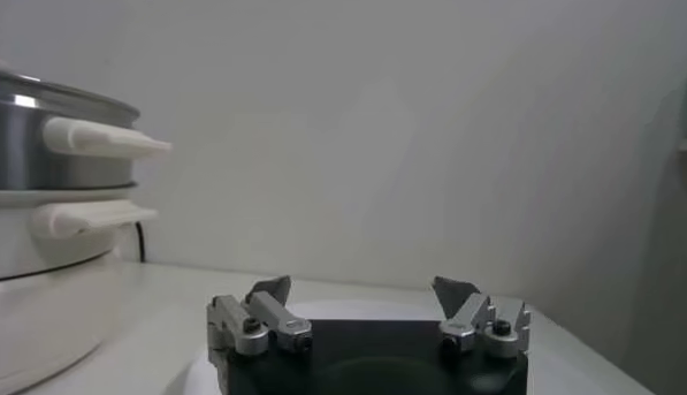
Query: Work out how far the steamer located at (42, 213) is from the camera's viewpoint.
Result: Roughly 255 mm.
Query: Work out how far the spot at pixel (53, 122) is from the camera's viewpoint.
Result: Roughly 255 mm.
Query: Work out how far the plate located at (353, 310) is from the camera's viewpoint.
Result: Roughly 443 mm.
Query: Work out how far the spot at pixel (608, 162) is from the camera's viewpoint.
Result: Roughly 602 mm.
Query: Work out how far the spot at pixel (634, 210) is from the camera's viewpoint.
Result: Roughly 608 mm.
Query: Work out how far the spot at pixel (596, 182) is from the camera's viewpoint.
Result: Roughly 605 mm.
